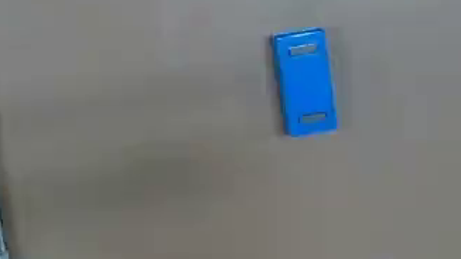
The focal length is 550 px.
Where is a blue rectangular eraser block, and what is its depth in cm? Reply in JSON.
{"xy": [299, 51], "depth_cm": 56.4}
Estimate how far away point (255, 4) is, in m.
0.590
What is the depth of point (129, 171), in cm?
61.1
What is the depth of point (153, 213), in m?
0.616
